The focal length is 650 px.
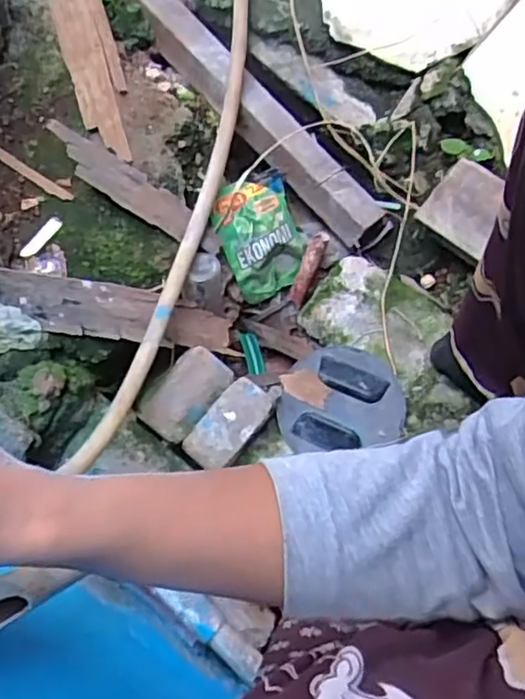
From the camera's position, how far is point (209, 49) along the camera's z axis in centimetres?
78.4

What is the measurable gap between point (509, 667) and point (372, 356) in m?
0.453

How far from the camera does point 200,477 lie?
310 mm

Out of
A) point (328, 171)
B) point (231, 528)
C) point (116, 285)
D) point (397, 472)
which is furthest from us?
point (328, 171)

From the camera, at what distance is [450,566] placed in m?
0.323

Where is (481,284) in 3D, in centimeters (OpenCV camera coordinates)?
(16.8, -5.0, 50.6)

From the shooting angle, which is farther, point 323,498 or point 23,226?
point 23,226

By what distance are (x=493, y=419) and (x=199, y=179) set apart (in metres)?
0.531

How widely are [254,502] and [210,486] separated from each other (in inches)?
0.85

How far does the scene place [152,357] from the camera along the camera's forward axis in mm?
676

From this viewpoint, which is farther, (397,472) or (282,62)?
(282,62)

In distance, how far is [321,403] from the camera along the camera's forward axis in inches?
28.56

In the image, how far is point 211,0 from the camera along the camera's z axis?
796 mm

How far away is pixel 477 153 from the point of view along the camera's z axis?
0.730m

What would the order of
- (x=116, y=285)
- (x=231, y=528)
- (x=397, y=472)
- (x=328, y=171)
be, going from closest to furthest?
(x=231, y=528) < (x=397, y=472) < (x=116, y=285) < (x=328, y=171)

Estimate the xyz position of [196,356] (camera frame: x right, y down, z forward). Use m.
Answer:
(-0.072, 0.007, 0.710)

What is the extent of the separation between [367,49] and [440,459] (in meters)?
0.586

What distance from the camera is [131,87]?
0.732 meters

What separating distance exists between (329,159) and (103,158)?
0.275 meters

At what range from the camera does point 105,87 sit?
0.727 metres

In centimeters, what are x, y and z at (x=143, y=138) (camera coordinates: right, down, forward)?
(-13.4, -23.9, 72.3)

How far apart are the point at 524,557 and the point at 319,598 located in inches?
4.02
